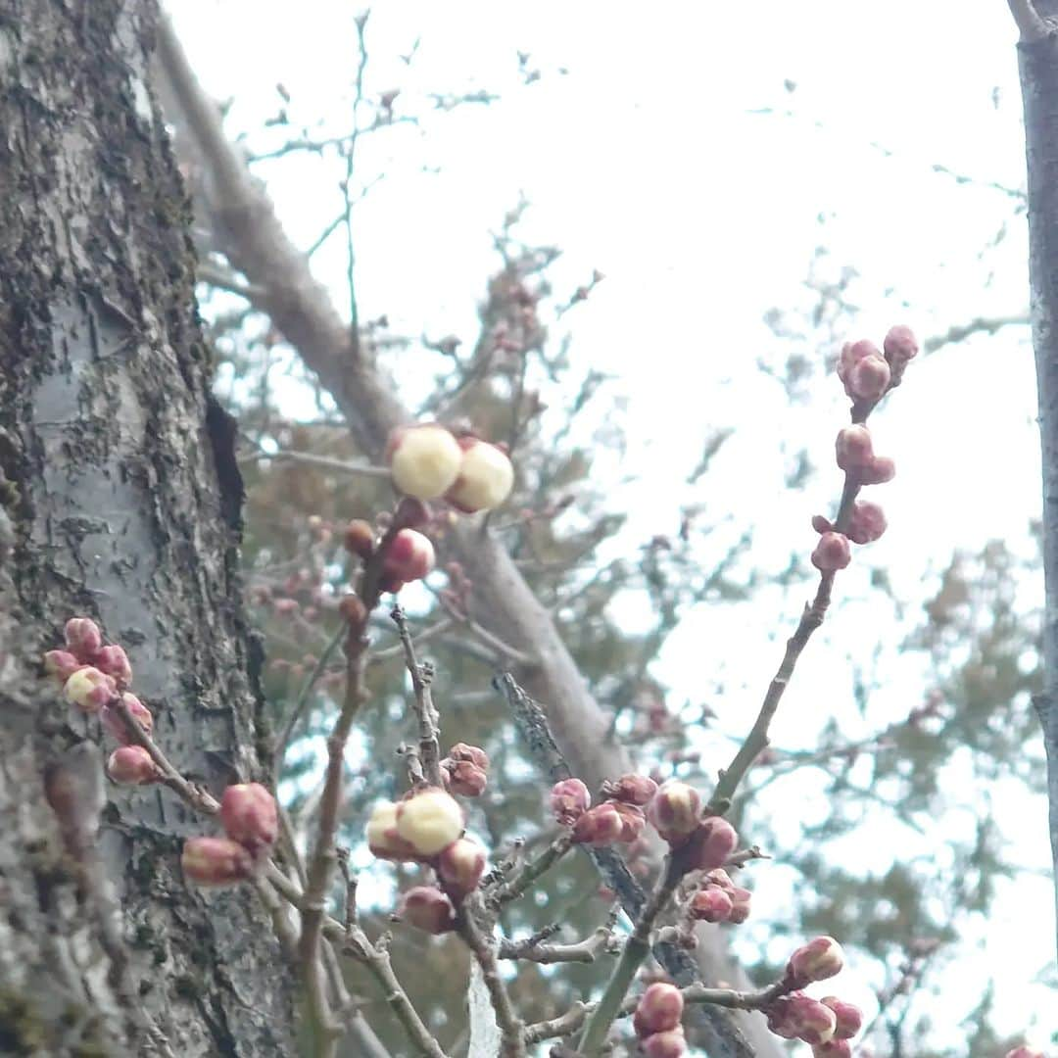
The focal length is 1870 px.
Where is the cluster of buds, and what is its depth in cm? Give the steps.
Pixel: (858, 445)
Edge pixels: (835, 571), (891, 328)
Size in pixels = sqrt((891 - 835)^2 + (571 - 328)^2) = 249 px
Physical size: about 3.0 cm
Distance from the camera = focal length * physical size / size in pixels = 1870 * 3.0 / 249 = 22.5 cm
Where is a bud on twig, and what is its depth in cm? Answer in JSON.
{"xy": [423, 460], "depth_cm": 17.2}
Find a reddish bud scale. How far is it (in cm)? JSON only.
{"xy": [215, 861], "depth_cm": 18.2}
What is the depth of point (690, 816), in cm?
19.2
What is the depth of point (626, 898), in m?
0.265
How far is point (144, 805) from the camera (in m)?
0.290
